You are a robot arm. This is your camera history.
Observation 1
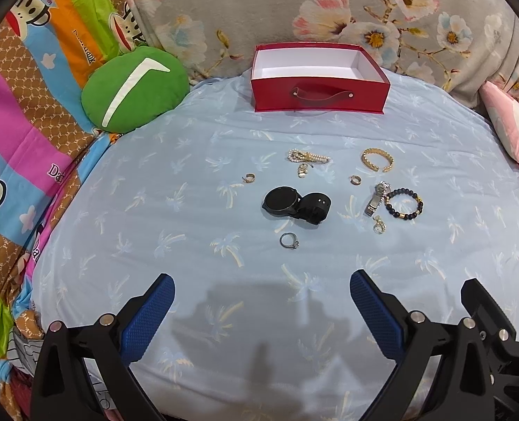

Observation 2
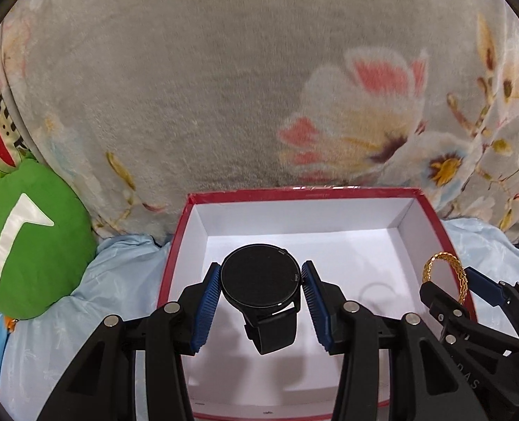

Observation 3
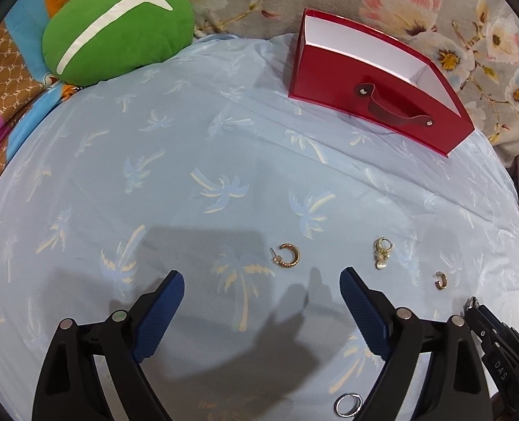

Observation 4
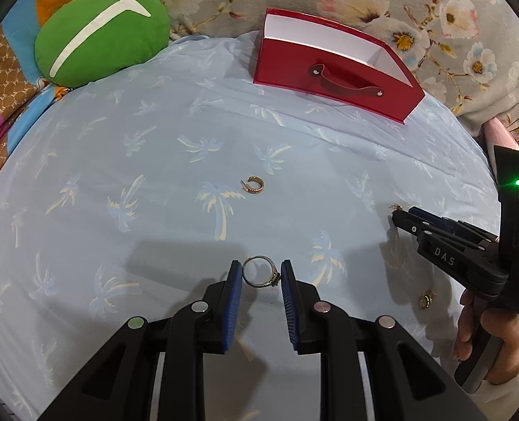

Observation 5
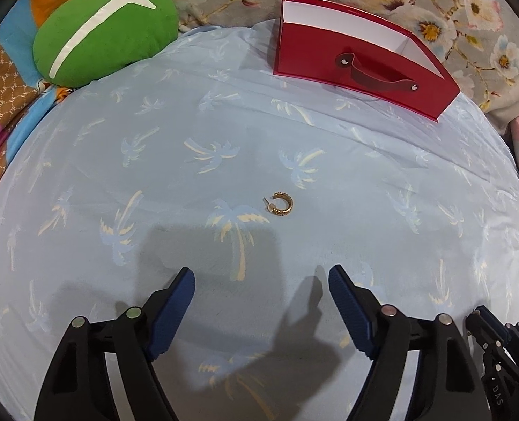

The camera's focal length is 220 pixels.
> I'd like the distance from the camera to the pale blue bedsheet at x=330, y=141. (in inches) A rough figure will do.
8 in
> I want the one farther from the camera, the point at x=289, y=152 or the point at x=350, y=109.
The point at x=350, y=109
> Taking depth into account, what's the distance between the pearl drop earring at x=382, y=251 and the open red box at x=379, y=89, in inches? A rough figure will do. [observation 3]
9 in
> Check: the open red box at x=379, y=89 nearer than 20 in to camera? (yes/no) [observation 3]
Yes
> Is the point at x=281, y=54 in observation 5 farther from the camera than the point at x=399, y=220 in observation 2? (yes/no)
No
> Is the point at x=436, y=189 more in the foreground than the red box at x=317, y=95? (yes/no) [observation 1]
Yes
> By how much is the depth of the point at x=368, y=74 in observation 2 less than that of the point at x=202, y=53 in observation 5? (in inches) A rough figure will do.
6 in
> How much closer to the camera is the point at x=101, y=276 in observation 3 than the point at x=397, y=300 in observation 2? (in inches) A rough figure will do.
4 in
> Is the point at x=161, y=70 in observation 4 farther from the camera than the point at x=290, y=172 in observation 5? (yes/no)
Yes
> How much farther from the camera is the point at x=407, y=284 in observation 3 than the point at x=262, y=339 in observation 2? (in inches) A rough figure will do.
2 in
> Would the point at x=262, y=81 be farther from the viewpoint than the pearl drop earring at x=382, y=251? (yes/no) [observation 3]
Yes
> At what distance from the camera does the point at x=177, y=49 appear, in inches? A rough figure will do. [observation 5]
13 in
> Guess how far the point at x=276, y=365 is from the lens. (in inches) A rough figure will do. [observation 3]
4 in
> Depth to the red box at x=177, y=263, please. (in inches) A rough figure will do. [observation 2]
8 in
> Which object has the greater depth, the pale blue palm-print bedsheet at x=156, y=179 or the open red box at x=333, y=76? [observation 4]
The open red box
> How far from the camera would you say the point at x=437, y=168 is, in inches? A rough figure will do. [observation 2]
9 in
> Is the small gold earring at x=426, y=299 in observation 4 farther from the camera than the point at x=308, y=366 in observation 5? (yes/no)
Yes
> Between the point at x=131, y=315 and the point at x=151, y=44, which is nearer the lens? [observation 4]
The point at x=131, y=315
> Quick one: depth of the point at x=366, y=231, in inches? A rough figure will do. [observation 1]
10 in
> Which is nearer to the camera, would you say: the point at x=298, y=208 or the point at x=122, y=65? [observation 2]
The point at x=122, y=65
